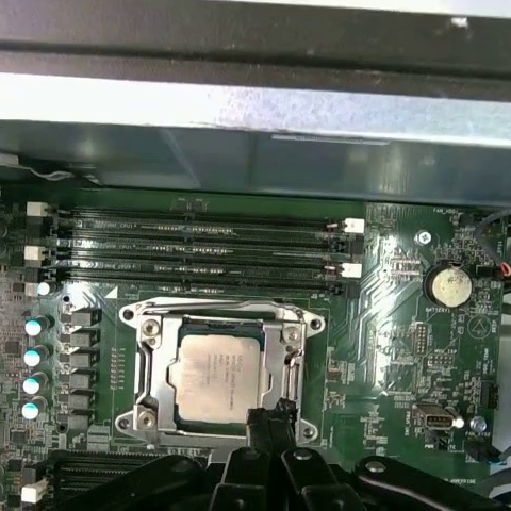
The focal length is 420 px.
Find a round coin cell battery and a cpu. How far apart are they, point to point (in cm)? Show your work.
Round coin cell battery: pixel (448, 283), depth ~ 21.0 cm
Cpu: pixel (217, 375), depth ~ 20.7 cm
Difference in the image plane ~ 12.3 cm
Depth difference = 21.0 - 20.7 = 0.3 cm
Straight-line distance = sqrt(difference in the image plane**2 + depth difference**2) = sqrt(12.3**2 + 0.3**2) = 12.3 cm
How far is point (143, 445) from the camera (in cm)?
21.5
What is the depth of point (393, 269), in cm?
21.5
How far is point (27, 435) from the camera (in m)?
0.215
